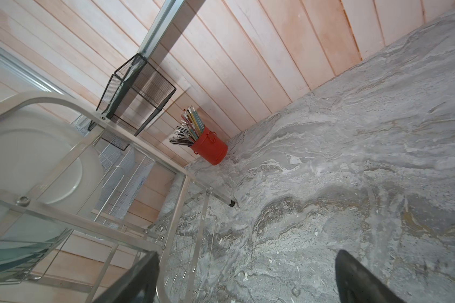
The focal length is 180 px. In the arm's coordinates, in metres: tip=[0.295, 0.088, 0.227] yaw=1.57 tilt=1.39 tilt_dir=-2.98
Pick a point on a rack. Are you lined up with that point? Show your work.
Rack: pixel (179, 211)
Where the gripper would land, going straight down: below the picture
Gap right in the picture ~ -0.221 m
Gap up in the picture ~ 0.160 m
Picture right, in the arm's axes = (cos(yaw), sin(yaw)) = (cos(1.57), sin(1.57)) = (0.001, 1.000)
Picture up, in the arm's axes = (-sin(yaw), cos(yaw)) = (-1.000, 0.001)
Move = gap right * picture right + gap up * picture up = -0.221 * (0.001, 1.000) + 0.160 * (-1.000, 0.001) = (-0.160, -0.221) m
Target = tip + move = (0.295, 0.088) + (-0.160, -0.221) = (0.135, -0.133) m
Distance to move = sqrt((-0.160)**2 + (-0.221)**2) = 0.273 m
Lined up (within 0.02 m)? 0.273 >= 0.02, so no
